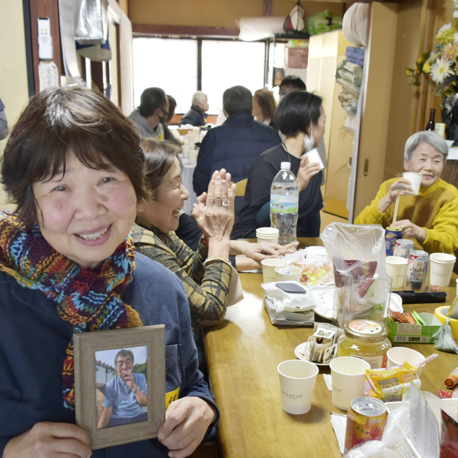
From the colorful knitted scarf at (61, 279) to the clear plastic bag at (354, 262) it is 0.71 metres.
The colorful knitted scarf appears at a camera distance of 1.30 metres.
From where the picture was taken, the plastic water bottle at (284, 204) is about 2.42 metres away.
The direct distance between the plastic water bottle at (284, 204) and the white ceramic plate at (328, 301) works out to 0.57 metres.
